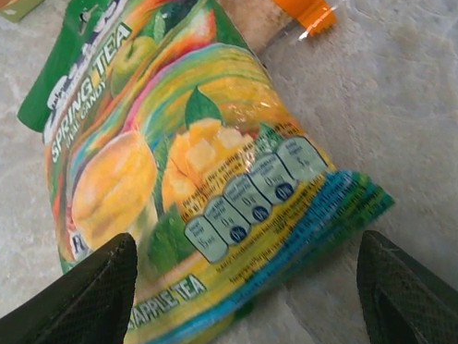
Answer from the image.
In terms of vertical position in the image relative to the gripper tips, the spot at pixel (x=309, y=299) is further down.
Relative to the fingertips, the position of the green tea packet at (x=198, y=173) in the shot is higher.
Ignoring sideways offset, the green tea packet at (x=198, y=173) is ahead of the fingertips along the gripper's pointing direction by 0.3 in.
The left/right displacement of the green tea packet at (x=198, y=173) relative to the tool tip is 0.5 in to the left.
